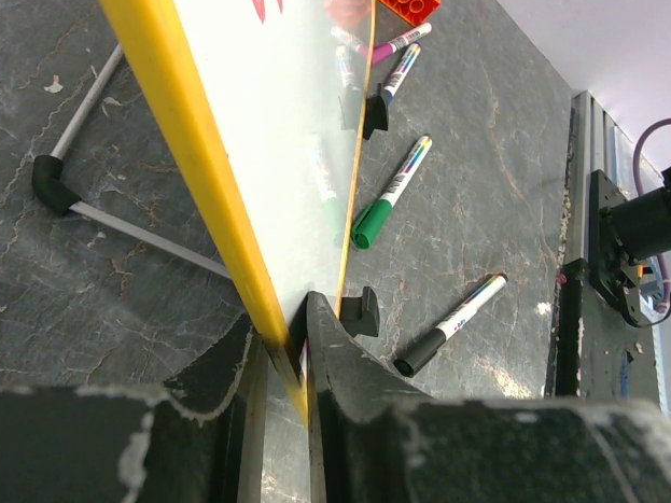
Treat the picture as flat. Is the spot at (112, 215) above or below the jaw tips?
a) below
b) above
b) above
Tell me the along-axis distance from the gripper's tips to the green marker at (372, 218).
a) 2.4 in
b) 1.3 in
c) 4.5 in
c) 4.5 in
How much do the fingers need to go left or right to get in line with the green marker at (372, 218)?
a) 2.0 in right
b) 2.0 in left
a) 2.0 in right
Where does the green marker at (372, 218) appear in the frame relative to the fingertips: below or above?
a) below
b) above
b) above
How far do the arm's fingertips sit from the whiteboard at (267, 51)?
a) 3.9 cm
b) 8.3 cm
b) 8.3 cm
